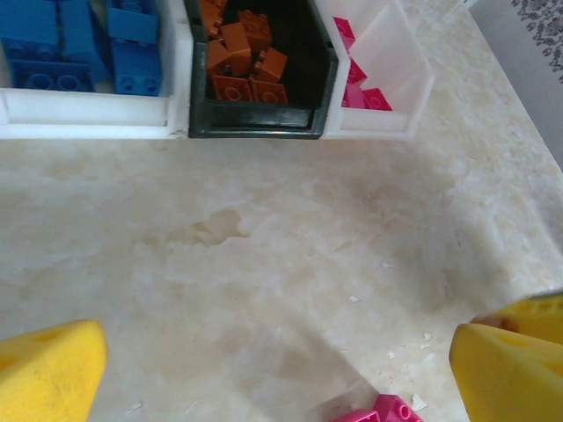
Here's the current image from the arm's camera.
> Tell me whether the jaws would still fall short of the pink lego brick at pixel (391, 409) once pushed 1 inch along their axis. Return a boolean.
True
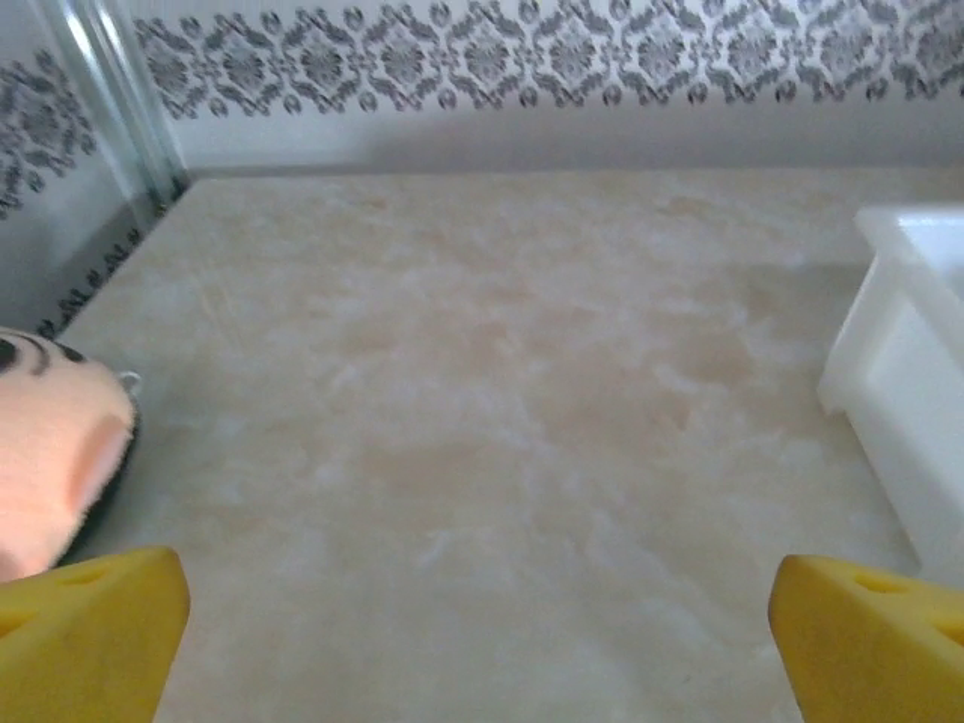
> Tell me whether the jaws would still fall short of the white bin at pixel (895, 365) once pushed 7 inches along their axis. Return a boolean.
False
